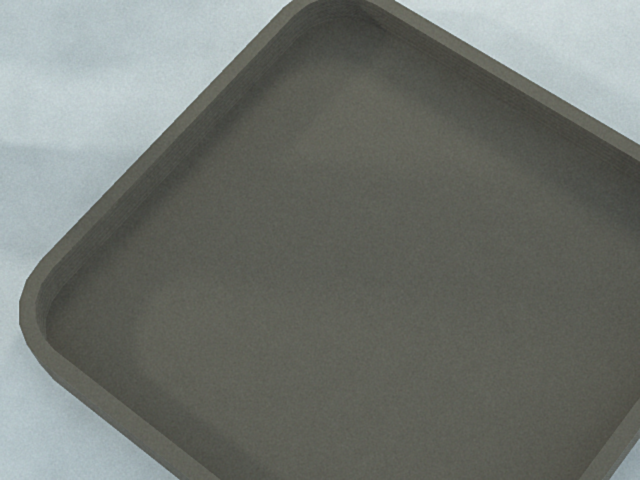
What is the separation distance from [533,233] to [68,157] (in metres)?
0.22

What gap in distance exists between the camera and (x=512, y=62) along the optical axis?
65.9 cm

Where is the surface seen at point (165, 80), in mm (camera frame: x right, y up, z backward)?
(-73, 76, -671)

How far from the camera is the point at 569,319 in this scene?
0.59 meters

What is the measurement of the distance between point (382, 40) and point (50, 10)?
16.6 cm

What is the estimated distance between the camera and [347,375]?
59.0 cm

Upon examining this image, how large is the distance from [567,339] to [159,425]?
0.17 metres

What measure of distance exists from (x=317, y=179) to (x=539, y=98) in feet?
0.34

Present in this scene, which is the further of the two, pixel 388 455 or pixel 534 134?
pixel 534 134

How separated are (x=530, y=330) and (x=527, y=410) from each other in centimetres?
3.6

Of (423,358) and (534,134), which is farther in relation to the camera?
(534,134)

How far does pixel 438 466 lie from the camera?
1.865ft

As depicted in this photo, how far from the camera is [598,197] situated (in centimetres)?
61.9

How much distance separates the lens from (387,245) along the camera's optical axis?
0.62 meters

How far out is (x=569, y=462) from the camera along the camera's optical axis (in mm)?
565

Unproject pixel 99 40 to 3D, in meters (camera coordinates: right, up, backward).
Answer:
(-0.107, 0.097, -0.685)

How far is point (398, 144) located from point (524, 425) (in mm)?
144

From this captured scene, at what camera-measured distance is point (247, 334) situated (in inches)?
23.72

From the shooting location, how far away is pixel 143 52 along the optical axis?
2.229 feet

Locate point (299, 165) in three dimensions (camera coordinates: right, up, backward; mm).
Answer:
(-9, 34, -639)
